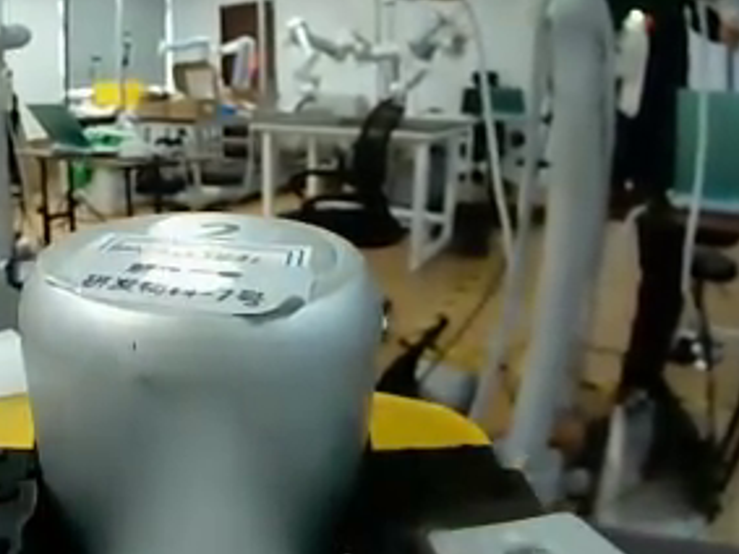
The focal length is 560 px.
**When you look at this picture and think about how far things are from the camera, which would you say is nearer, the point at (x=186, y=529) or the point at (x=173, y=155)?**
point at (x=186, y=529)

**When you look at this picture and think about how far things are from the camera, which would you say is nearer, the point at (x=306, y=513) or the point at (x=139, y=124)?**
point at (x=306, y=513)

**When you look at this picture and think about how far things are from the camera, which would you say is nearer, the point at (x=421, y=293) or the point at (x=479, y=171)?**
point at (x=421, y=293)

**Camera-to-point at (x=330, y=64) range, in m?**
3.76

